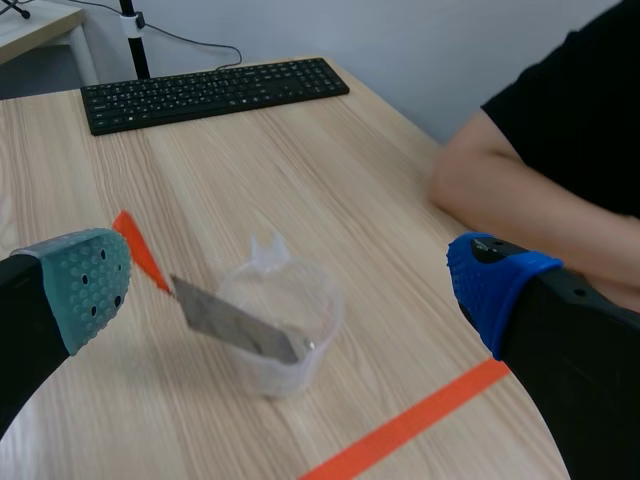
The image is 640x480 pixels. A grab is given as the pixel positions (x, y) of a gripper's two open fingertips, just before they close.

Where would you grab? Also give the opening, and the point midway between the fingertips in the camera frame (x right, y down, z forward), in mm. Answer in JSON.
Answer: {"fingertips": [[224, 380], [231, 296]], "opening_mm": 74, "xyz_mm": [-78, 77, 310]}

